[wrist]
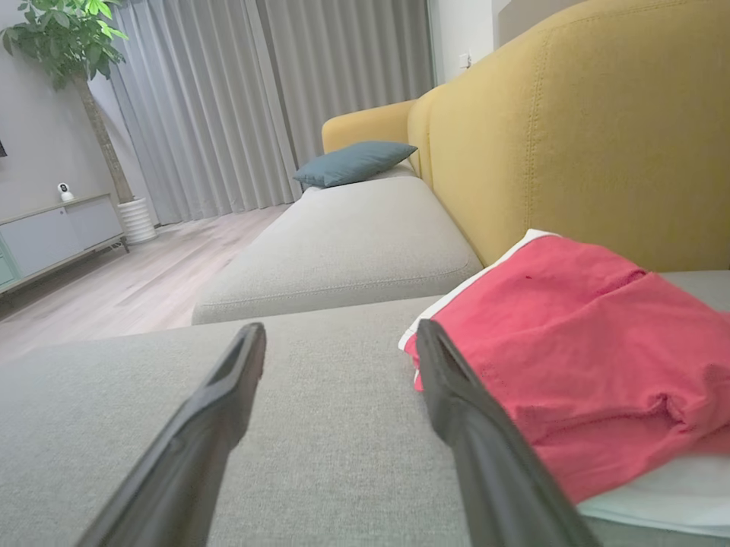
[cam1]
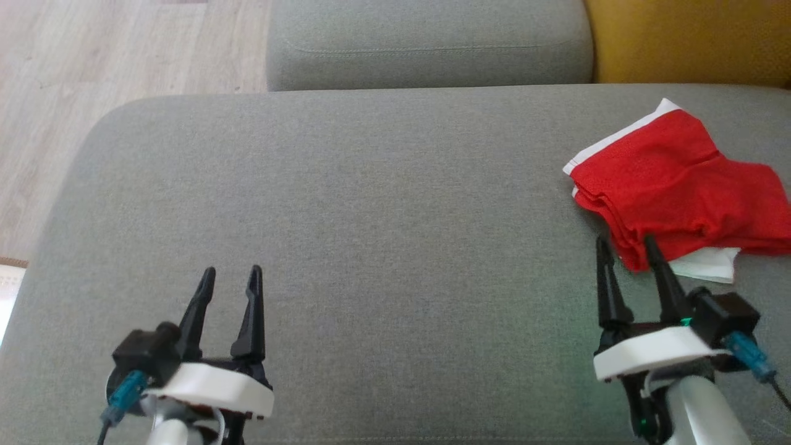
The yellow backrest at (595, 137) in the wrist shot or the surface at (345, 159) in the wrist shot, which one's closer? The yellow backrest at (595, 137) in the wrist shot.
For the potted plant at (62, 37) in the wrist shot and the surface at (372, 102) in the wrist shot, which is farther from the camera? The surface at (372, 102) in the wrist shot.
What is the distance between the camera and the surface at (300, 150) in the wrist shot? 12.2 feet.
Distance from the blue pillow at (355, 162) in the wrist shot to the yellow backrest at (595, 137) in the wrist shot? 4.3 feet.
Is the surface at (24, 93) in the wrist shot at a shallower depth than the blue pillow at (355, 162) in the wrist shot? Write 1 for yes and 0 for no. 0
